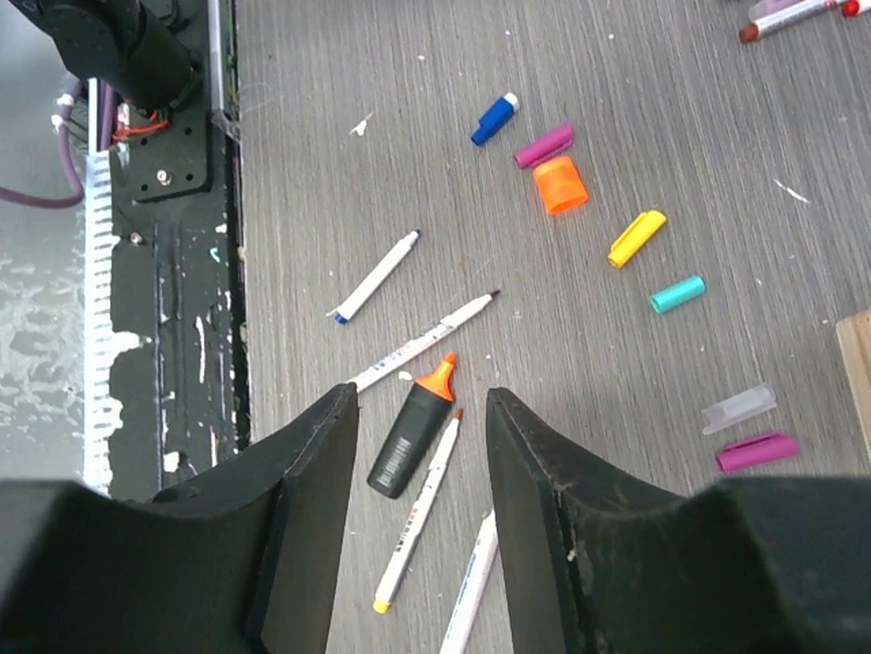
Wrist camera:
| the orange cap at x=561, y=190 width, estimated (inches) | 1.1 |
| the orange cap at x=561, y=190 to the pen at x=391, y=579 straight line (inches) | 10.7 |
